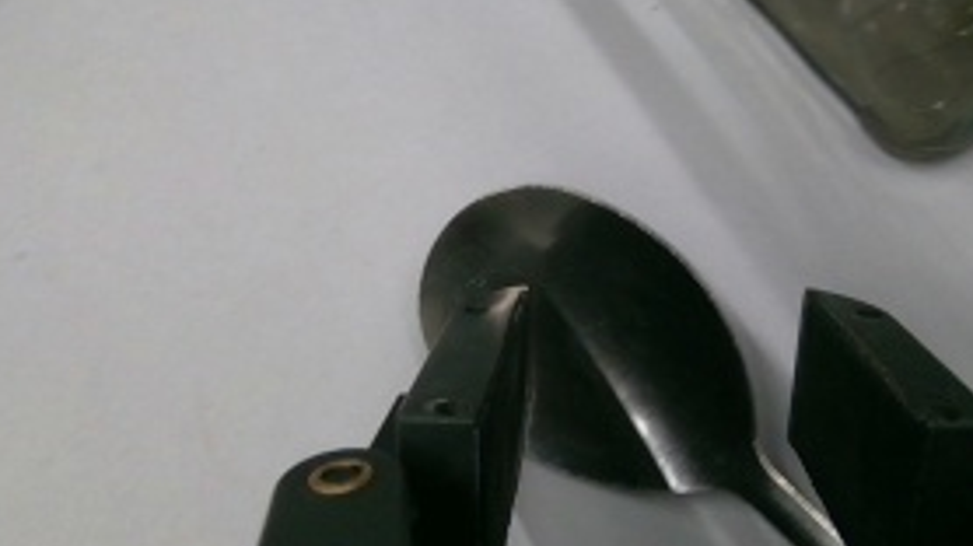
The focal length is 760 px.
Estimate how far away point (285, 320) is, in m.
0.119
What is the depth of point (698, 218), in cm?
12.2
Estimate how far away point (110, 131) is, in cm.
13.7
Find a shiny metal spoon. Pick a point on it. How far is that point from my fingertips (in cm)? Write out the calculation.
Where the fingertips would meet: at (647, 338), depth ≈ 11.2 cm
Shiny metal spoon: at (642, 397), depth ≈ 9.5 cm
Ahead = object depth − fingertip depth = 9.5 − 11.2 = -1.7 cm
Right of the fingertips ≈ -0.2 cm
Down from the fingertips ≈ 0.6 cm
Total distance = √(ahead² + right² + down²) = √((-1.7)² + (-0.2)² + 0.6²) = 1.8 cm
